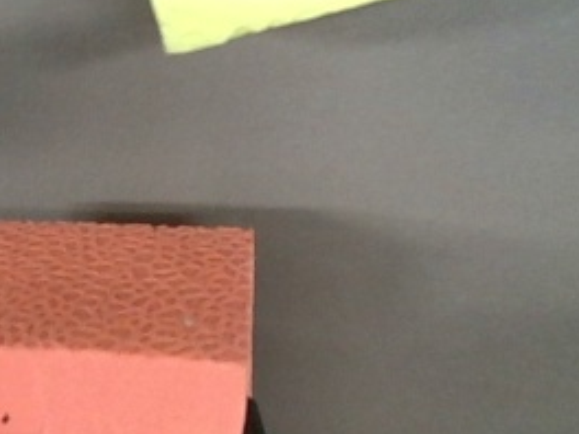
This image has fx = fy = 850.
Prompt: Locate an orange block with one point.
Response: column 73, row 367

